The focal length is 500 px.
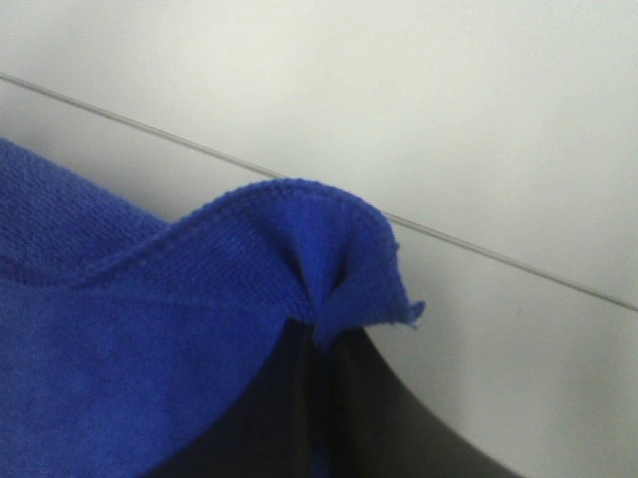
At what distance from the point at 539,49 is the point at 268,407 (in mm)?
239

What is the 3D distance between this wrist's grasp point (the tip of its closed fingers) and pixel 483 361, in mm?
114

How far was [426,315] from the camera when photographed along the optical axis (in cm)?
21.5

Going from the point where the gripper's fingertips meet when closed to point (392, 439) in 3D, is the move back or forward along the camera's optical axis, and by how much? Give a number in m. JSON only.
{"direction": "back", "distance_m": 0.051}

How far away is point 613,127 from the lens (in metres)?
0.24

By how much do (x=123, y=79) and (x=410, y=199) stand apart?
6.24 inches

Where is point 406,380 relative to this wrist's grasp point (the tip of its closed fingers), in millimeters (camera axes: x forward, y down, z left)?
(87, 35, -36)

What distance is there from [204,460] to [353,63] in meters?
0.22

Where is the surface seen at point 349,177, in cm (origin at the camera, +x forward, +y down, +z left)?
(23.5, -2.1, -1.4)

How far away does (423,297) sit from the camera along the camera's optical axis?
0.22 m

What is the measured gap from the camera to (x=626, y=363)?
20.5cm

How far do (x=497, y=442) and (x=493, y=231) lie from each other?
8.7 centimetres

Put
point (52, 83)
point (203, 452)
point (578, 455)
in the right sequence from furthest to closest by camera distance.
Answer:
point (52, 83)
point (578, 455)
point (203, 452)

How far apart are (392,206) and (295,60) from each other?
0.304ft

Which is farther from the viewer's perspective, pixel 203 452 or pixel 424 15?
pixel 424 15

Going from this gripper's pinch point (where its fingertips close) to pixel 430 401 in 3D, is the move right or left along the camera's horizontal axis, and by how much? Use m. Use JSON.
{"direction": "right", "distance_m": 0.045}

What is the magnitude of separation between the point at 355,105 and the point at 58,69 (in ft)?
0.51

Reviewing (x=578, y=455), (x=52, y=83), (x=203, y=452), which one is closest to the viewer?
(x=203, y=452)

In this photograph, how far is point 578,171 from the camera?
231 mm

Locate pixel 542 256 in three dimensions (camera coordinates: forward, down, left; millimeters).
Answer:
(219, 15, -98)

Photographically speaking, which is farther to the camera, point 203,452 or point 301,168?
point 301,168

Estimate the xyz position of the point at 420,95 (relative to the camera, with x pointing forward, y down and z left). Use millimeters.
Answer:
(247, -63, -50)

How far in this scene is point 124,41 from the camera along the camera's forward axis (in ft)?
0.87

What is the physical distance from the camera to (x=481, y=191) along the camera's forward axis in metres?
0.23

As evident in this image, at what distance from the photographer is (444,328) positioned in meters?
0.21

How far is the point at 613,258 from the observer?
21.8 centimetres
